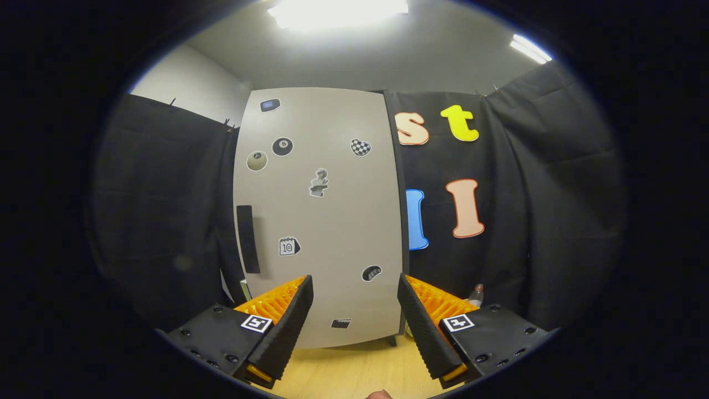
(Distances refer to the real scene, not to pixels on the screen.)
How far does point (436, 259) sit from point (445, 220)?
0.654ft

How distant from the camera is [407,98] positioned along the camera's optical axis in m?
0.812

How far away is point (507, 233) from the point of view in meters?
0.625

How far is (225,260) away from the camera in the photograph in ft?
2.097

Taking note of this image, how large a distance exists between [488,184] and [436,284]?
1.901ft

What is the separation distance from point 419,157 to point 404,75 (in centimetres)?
73.8

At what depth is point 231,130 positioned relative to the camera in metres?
0.707

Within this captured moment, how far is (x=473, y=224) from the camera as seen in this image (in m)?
0.690

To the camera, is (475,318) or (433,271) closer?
(475,318)

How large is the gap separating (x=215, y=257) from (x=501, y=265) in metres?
1.340

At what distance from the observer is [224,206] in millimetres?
673

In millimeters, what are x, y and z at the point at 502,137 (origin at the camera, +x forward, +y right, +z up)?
(635, 724, 400)

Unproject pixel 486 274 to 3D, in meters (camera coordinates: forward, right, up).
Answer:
(0.650, 0.603, -0.370)

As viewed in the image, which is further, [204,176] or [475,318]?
[204,176]

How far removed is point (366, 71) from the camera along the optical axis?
0.939 metres

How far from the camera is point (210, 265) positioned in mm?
574

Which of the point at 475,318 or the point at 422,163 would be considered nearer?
the point at 475,318

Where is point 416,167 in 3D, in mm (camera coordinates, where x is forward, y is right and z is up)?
(779, 261, 207)

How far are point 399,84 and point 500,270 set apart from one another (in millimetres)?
1334

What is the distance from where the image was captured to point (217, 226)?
65.5 centimetres

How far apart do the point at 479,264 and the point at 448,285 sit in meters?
0.182
